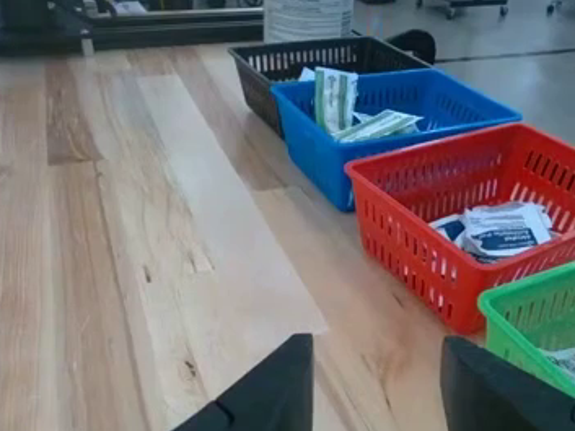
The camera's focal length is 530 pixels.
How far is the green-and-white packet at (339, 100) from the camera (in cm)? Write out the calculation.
Real size ≈ 3.0 cm
Opposite edges: (315, 99), (354, 102)
Size in pixels = √((354 − 315)² + (102 − 99)²) = 39 px
Depth = focal length × real size ÷ size in pixels = 530 × 3.0 ÷ 39 = 40.8 cm
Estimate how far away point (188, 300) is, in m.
0.284
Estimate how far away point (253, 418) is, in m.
0.070
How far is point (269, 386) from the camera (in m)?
0.080
